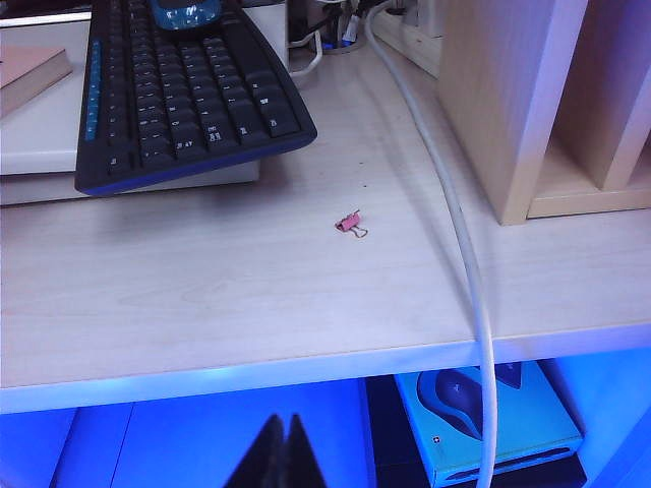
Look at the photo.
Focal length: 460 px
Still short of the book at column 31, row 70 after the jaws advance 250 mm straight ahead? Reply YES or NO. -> YES.
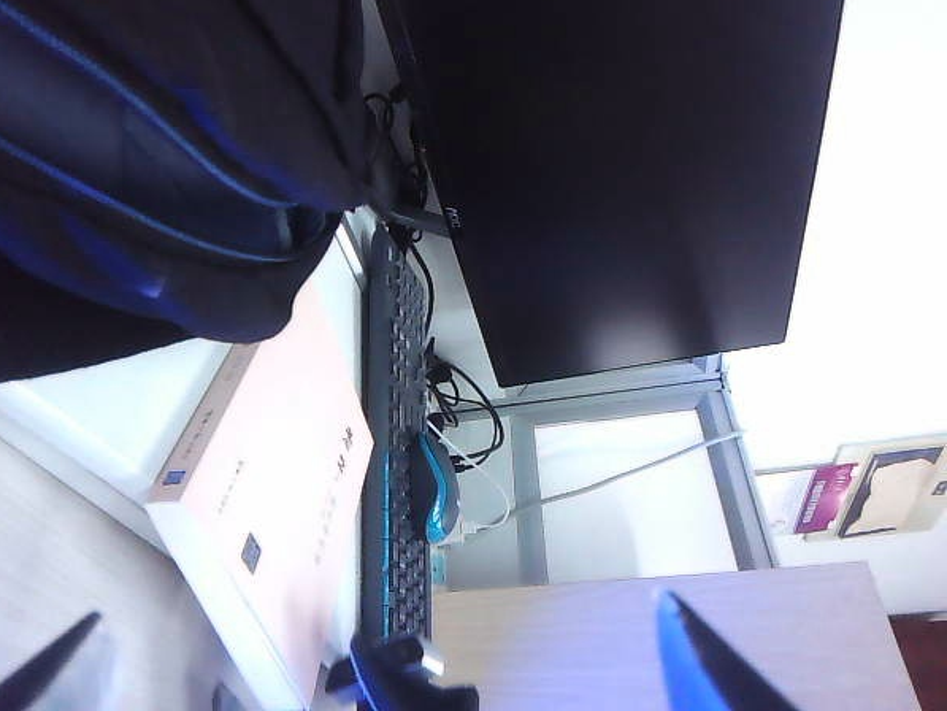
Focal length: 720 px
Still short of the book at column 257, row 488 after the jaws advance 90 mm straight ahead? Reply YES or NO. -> YES.
